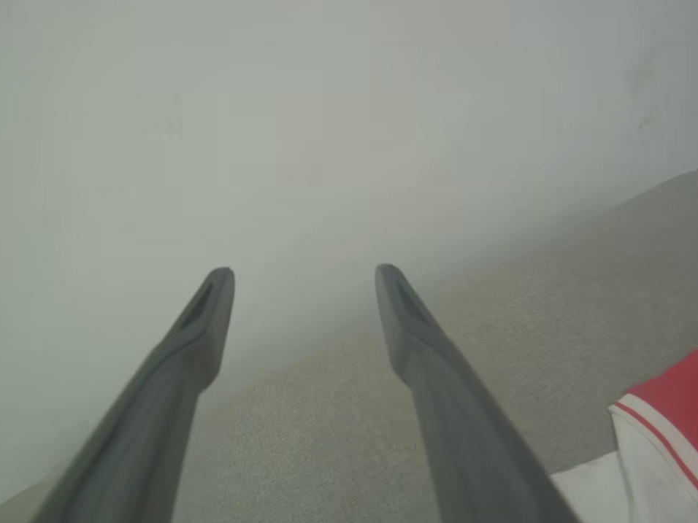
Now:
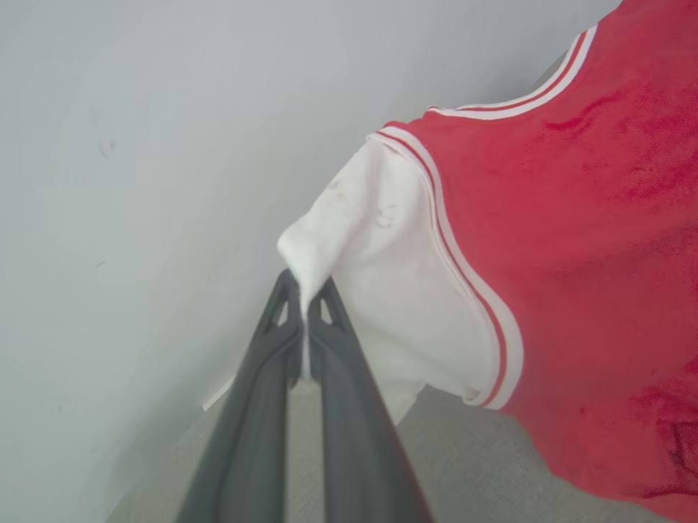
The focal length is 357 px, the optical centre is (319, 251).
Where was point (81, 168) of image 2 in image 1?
[99, 152]
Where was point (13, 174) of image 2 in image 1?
[39, 141]
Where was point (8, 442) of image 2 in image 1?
out of view
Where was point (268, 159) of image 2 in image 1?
[276, 189]
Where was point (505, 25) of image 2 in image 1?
[534, 117]
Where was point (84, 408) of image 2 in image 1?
[25, 410]
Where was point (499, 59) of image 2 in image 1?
[527, 148]
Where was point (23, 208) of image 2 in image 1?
[37, 175]
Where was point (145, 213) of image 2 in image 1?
[145, 210]
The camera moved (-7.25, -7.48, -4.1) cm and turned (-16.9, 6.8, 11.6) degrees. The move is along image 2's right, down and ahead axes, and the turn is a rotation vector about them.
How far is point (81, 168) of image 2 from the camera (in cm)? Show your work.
Match in image 1: (99, 152)
Lens distortion: small
Corrected for the turn = (99, 152) rotated by (16.9, -6.8, -11.6) degrees = (-30, 74)
Parallax in x = -30 − 81 = -111 px
Pixels from centre = -30 − 319 = -349 px
Depth = (focal length × move right − pixels from centre × move ahead) ÷ parallax = (357 × (-7.25) − (-349) × (-4.1)) ÷ (-111) = (-2588.25 − 1430.9) ÷ (-111) = -4019.15 ÷ (-111) = 36.2 cm
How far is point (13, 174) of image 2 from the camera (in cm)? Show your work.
Match in image 1: (39, 141)
Lens distortion: too large to triangulate
Estimated depth ≈ 33.4 cm
